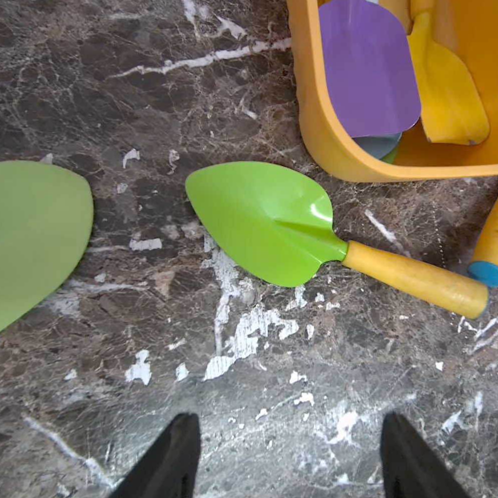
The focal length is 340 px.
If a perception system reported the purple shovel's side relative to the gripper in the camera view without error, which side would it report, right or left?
right
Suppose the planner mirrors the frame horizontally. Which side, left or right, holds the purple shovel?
left
